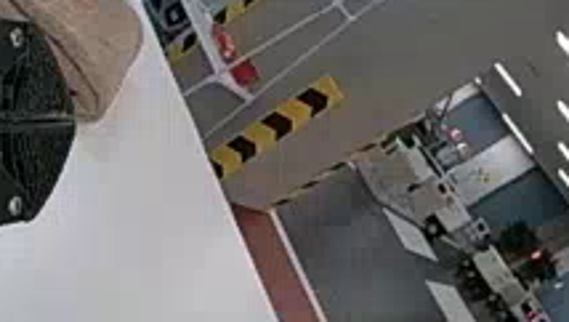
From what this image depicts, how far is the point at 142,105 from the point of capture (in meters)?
0.62

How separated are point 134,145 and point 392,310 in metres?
4.42

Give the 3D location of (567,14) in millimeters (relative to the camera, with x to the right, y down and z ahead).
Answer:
(1360, -706, 2763)

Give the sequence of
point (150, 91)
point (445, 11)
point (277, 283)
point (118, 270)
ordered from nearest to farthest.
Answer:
point (118, 270)
point (150, 91)
point (445, 11)
point (277, 283)

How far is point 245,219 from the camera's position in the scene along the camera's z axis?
3.09 metres

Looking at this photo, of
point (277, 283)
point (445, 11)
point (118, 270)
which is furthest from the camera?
point (277, 283)

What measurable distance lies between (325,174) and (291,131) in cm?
71.0

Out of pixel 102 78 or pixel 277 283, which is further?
pixel 277 283

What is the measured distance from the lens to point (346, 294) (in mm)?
3933

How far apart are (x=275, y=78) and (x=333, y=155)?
712mm

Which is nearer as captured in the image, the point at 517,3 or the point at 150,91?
the point at 150,91

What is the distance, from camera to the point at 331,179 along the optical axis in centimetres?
552.9

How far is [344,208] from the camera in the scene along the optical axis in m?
5.24

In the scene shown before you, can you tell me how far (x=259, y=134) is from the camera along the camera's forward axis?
252.1 cm

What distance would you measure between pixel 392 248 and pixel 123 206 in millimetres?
5825

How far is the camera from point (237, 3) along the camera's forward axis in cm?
270.2

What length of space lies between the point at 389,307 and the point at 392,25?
294.7cm

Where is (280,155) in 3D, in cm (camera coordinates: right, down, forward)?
(-2.2, -2.9, 272.3)

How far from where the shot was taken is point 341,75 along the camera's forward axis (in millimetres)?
2415

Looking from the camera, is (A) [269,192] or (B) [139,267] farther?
(A) [269,192]

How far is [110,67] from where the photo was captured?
47.5 centimetres

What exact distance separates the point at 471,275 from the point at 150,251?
35.539ft

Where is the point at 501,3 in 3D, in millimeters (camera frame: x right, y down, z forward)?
(909, -661, 2406)
